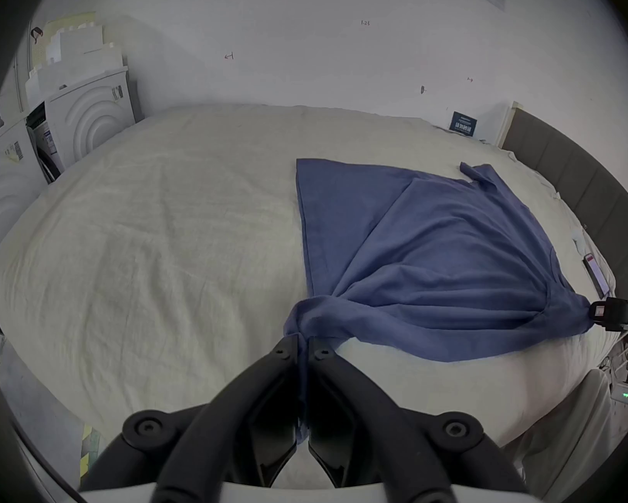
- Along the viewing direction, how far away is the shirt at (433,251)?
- ~28.6 centimetres
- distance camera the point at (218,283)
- ~22.9 centimetres
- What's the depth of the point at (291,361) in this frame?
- ~8.7 centimetres
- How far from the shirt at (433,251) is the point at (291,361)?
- ~27.4 centimetres
